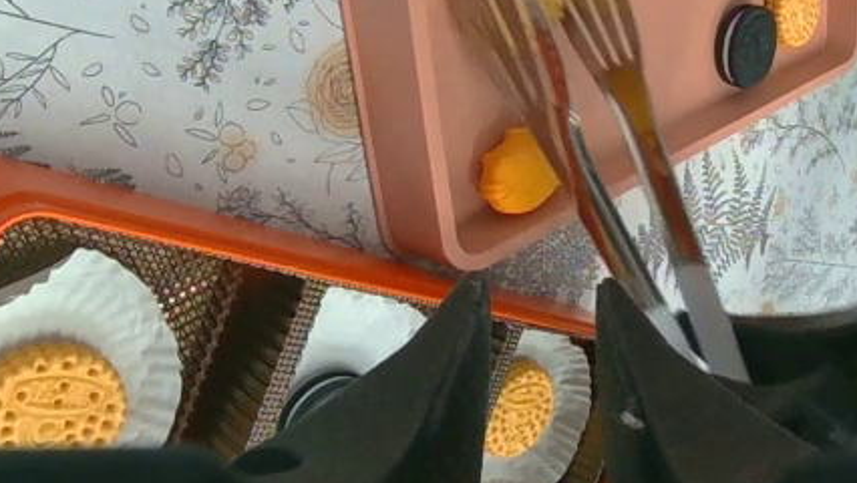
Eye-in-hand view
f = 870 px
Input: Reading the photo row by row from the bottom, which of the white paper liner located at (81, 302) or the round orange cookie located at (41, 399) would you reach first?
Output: the round orange cookie
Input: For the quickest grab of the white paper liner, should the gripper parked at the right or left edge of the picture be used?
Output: left
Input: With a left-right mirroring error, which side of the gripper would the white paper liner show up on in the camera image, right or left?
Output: right
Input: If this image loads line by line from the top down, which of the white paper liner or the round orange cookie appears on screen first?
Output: the white paper liner
